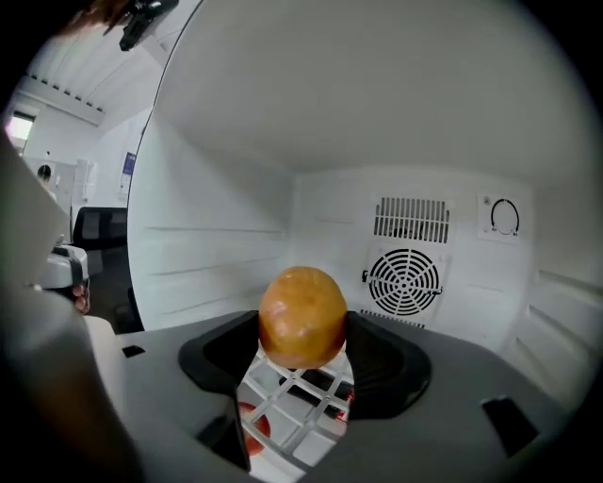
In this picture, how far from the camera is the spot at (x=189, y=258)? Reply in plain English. The spot at (x=189, y=258) sits about 4.6 inches away.
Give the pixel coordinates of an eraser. I can't find the eraser in this picture.
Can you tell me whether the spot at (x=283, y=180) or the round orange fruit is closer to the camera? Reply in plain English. The closer one is the round orange fruit.
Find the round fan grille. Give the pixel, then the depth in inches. (x=402, y=280), 5.4 inches
